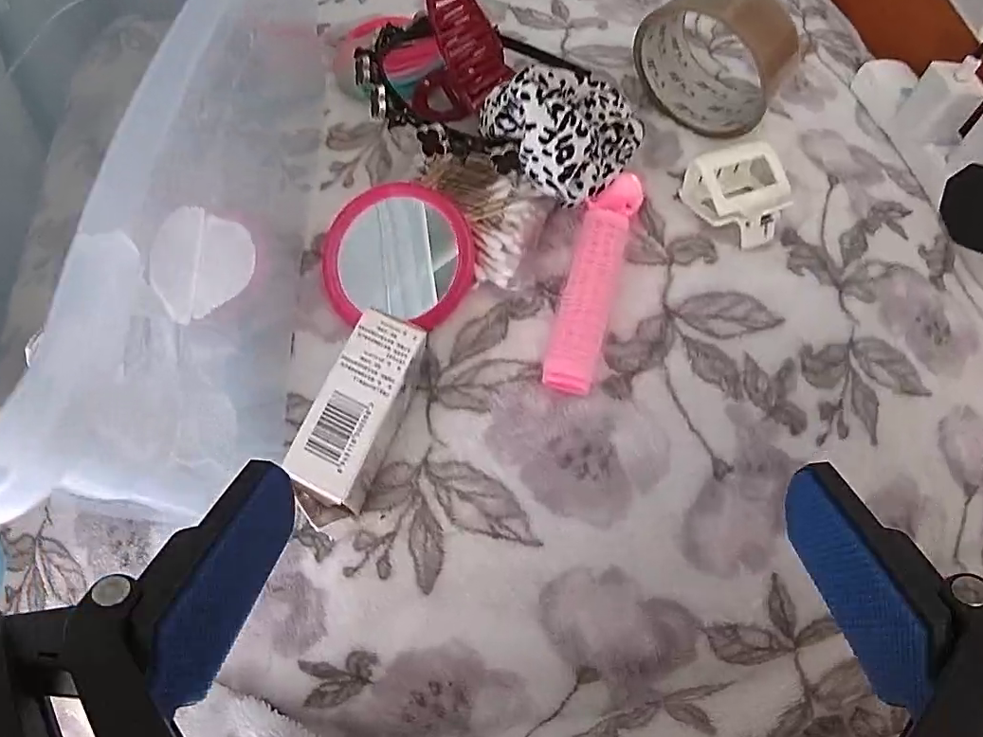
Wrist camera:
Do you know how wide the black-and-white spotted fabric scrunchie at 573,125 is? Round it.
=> 3 inches
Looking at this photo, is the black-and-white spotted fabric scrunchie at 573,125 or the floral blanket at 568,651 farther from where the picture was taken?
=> The black-and-white spotted fabric scrunchie
